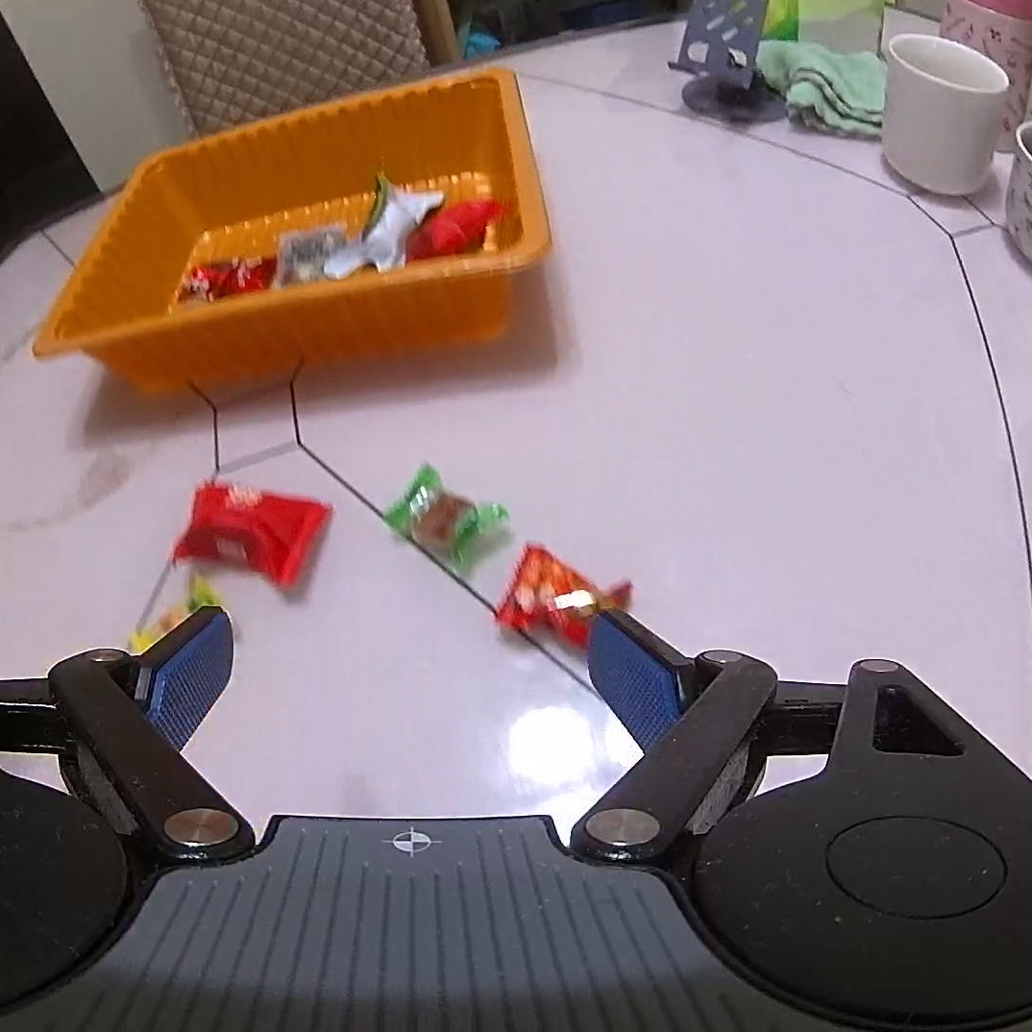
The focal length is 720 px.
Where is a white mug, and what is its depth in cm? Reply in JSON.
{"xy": [948, 92], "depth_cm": 28.8}
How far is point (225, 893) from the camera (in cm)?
4.8
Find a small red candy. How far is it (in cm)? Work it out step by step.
Position in the image: (265, 530)
Endpoints: (244, 564), (261, 491)
Apparent size = √((261 - 244)² + (564 - 491)²) = 75 px
Actual size ≈ 3.3 cm
Depth = focal length × actual size / apparent size = 720 × 3.3 / 75 = 31.7 cm
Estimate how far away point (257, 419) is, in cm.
37.3
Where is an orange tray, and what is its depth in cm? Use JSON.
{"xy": [222, 197], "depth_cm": 48.6}
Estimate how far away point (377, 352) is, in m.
0.374
